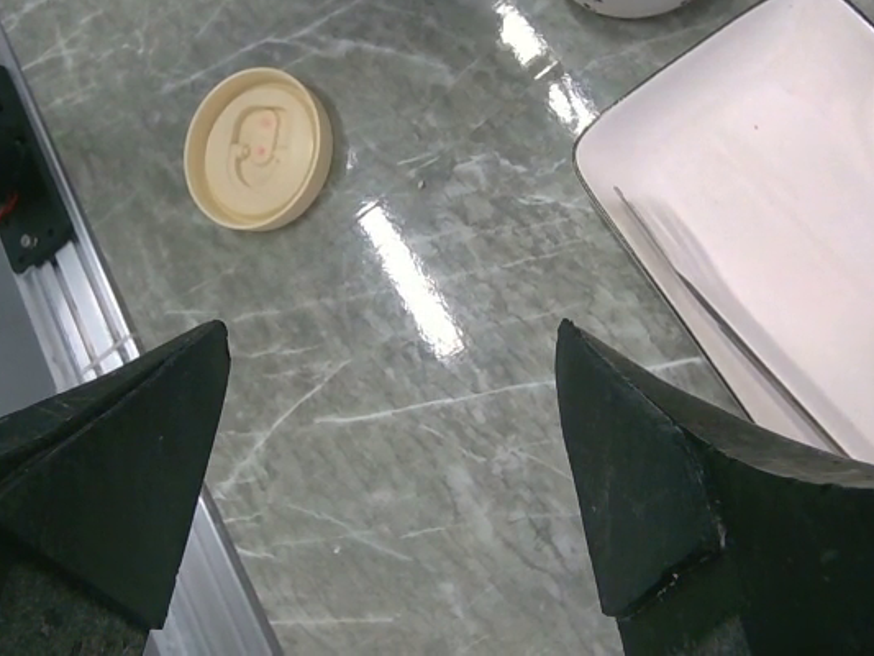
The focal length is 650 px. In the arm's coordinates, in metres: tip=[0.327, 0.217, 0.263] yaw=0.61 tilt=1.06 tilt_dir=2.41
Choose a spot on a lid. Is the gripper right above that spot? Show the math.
Lid: at (258, 151)
Spot straight below the gripper: (568, 343)
Error right in the picture ~ -0.217 m
Error up in the picture ~ 0.138 m
Picture right, in the arm's axes = (cos(yaw), sin(yaw)) = (cos(0.61), sin(0.61)) = (0.820, 0.573)
Picture up, in the arm's axes = (-sin(yaw), cos(yaw)) = (-0.573, 0.820)
Move = error right * picture right + error up * picture up = -0.217 * (0.820, 0.573) + 0.138 * (-0.573, 0.820) = (-0.257, -0.011) m
Target = tip + move = (0.327, 0.217) + (-0.257, -0.011) = (0.070, 0.206) m
Distance to move = sqrt((-0.257)**2 + (-0.011)**2) = 0.257 m
Lined up (within 0.02 m)? 0.257 >= 0.02, so no
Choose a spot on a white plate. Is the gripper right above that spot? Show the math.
White plate: at (768, 140)
Spot straight below the gripper: (568, 343)
Error right in the picture ~ 0.110 m
Error up in the picture ~ 0.106 m
Picture right, in the arm's axes = (cos(yaw), sin(yaw)) = (cos(0.61), sin(0.61)) = (0.820, 0.573)
Picture up, in the arm's axes = (-sin(yaw), cos(yaw)) = (-0.573, 0.820)
Move = error right * picture right + error up * picture up = 0.110 * (0.820, 0.573) + 0.106 * (-0.573, 0.820) = (0.029, 0.150) m
Target = tip + move = (0.327, 0.217) + (0.029, 0.150) = (0.356, 0.367) m
Distance to move = sqrt(0.029**2 + 0.150**2) = 0.153 m
Lined up (within 0.02 m)? 0.153 >= 0.02, so no
